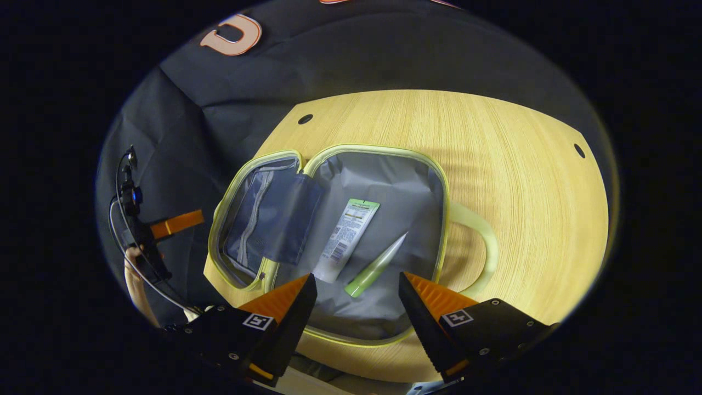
- What's the z-distance of the surface at 437,228 from the camera?
- About 0.226 m.
- Given the surface at 329,324 and the surface at 243,179, return the one closer to the camera.
- The surface at 329,324.
- What distance is the surface at 429,202 from the camera at?
- About 0.250 m.
